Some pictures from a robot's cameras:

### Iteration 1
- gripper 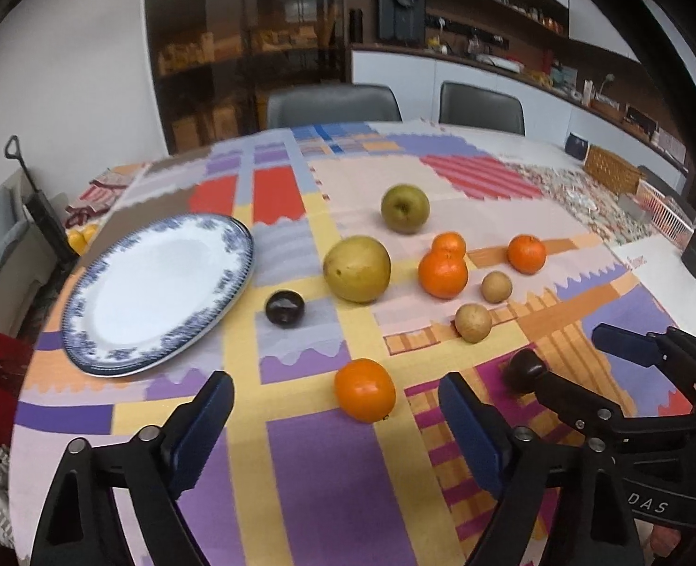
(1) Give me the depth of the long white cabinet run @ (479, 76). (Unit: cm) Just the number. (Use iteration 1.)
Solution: 105

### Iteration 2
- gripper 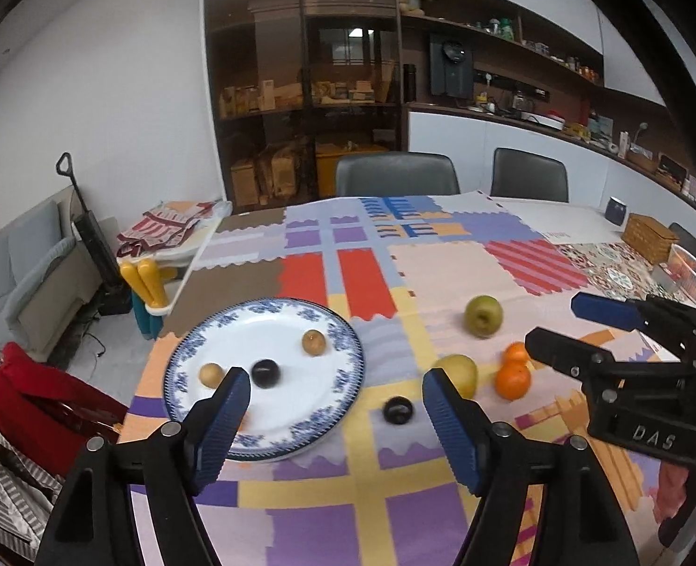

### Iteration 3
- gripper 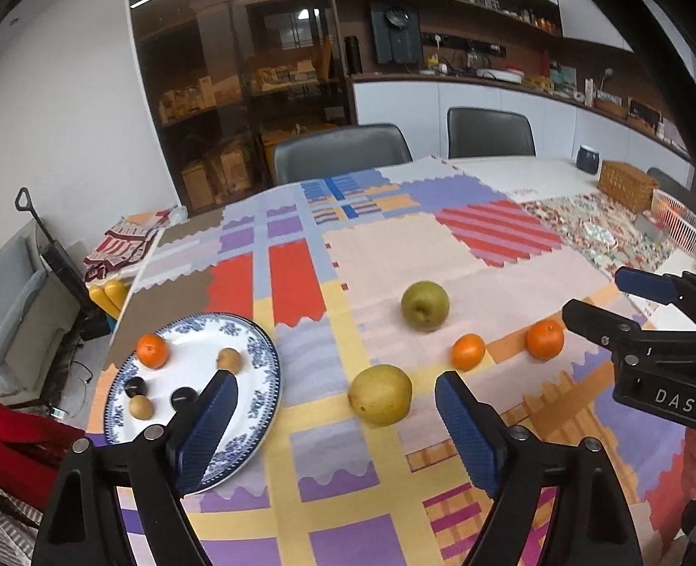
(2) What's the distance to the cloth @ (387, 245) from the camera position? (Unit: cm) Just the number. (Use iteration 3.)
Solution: 41
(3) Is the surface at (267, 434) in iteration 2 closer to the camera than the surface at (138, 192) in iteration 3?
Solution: yes
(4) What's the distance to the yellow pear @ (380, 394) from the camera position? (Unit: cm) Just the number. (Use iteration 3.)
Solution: 19
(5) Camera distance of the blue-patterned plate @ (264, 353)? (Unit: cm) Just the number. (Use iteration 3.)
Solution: 27
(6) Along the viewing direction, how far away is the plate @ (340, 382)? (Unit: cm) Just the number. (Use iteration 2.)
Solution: 27
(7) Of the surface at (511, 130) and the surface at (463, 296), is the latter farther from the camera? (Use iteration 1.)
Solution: no
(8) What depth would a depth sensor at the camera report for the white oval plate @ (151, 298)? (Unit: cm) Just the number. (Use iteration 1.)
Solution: 22
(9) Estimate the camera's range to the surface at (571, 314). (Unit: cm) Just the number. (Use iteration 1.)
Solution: 21
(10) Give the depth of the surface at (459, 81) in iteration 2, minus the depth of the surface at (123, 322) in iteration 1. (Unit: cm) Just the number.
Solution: 106
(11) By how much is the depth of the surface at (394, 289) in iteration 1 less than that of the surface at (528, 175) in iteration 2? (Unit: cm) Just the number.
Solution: 65
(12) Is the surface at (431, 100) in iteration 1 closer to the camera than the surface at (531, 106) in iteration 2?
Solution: yes
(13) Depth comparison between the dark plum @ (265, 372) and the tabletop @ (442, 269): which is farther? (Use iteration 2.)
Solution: tabletop
